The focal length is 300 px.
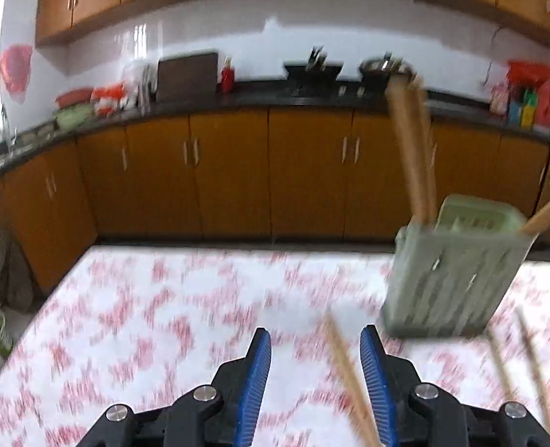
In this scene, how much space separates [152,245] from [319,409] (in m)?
1.71

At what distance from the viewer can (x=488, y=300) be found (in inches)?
9.95

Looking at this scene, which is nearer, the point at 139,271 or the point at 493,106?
the point at 139,271

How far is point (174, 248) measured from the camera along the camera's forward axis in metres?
1.70

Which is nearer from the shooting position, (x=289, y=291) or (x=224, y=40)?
(x=289, y=291)

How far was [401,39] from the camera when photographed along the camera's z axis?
153.1cm

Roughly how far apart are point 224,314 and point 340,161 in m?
1.19

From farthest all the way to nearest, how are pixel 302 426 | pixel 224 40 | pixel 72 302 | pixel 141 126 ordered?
pixel 224 40 → pixel 141 126 → pixel 72 302 → pixel 302 426

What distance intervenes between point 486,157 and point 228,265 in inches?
58.12

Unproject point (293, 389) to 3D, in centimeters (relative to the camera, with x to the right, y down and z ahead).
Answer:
(1.4, 15.2, 24.8)

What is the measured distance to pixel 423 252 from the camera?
0.23 metres

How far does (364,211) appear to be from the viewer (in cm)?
150.1

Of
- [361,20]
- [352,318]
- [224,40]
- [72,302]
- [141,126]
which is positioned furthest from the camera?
[224,40]

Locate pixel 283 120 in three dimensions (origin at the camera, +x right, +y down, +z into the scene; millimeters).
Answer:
(28, -474, 1334)

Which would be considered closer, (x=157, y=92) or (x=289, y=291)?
(x=289, y=291)

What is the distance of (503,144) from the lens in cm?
120.9

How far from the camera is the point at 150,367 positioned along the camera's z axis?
273 mm

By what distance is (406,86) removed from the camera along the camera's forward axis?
0.15m

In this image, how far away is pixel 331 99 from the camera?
1.31 m

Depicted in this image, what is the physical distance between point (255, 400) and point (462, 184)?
161.9cm

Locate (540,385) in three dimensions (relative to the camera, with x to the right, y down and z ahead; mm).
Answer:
(286, 170, 196)

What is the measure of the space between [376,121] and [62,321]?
135.4 cm

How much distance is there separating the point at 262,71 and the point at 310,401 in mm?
1885
